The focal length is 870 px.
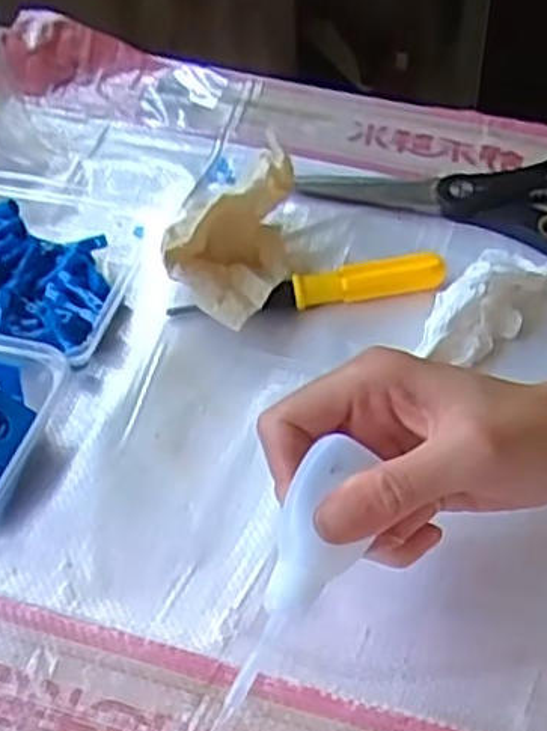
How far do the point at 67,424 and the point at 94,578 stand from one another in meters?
0.093

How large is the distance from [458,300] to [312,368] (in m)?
0.081

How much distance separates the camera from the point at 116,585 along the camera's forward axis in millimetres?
366

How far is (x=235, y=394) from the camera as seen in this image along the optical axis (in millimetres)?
443

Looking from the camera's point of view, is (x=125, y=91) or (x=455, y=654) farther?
(x=125, y=91)

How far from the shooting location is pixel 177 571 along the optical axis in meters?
0.371

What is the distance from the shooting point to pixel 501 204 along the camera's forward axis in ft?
1.687

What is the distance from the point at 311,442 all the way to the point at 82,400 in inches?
6.84

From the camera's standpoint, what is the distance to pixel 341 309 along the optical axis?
1.546 ft

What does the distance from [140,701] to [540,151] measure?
0.425 m

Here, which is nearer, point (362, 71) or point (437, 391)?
point (437, 391)

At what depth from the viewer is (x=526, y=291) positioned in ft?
1.520

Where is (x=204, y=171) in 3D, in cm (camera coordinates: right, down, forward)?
(-4.1, -11.7, 56.2)

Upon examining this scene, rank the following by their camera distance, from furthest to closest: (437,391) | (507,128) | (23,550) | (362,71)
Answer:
(362,71)
(507,128)
(23,550)
(437,391)

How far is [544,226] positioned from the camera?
0.505 m

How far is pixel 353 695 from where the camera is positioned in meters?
0.327

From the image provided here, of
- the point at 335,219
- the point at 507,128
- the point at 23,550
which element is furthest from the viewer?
the point at 507,128

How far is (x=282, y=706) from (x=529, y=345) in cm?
22.5

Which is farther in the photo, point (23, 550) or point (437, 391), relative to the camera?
point (23, 550)

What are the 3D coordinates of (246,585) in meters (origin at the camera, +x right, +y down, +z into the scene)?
(-0.011, 0.093, 0.363)

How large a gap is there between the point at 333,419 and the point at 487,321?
165 millimetres

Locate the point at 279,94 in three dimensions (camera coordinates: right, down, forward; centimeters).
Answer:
(0.6, -17.8, 61.2)

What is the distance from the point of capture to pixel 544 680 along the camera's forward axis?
32.4 centimetres
